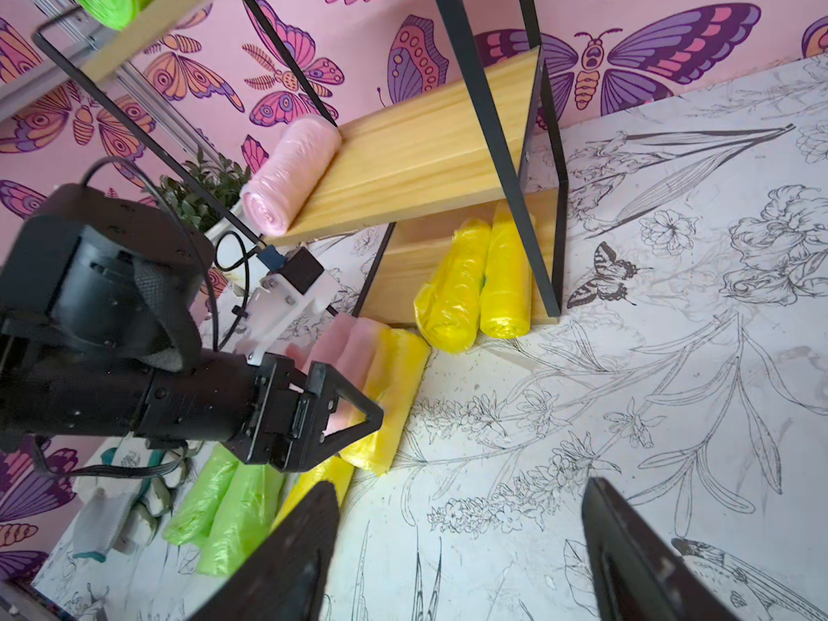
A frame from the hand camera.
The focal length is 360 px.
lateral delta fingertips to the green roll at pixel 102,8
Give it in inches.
9.2 in left
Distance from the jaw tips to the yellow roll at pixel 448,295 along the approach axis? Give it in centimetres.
27.7 cm
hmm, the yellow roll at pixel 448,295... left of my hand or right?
Left
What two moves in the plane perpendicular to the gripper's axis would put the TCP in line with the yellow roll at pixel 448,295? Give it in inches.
0.5 in left and 3.1 in down
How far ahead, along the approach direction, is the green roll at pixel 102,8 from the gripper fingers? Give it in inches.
8.6 in
